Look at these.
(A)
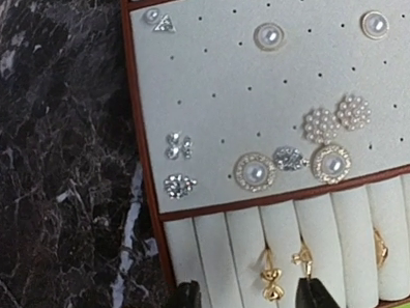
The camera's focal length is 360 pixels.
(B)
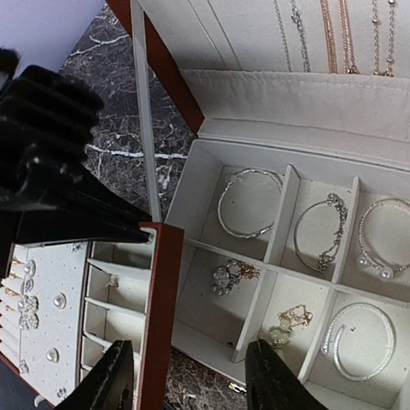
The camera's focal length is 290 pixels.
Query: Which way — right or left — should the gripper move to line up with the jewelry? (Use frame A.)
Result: right
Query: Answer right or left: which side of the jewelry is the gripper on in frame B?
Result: left
